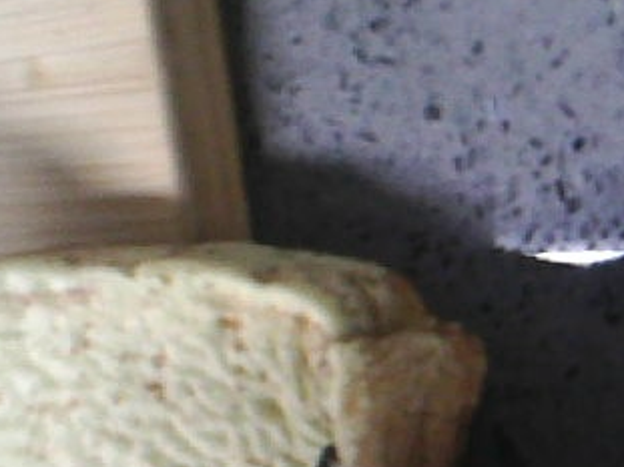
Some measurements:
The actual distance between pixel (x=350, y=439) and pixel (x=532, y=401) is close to 43 millimeters.
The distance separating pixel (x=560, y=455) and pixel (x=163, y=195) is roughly 67 millimeters.
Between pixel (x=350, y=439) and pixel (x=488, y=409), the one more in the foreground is pixel (x=350, y=439).
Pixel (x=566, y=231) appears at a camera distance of 131 millimeters.
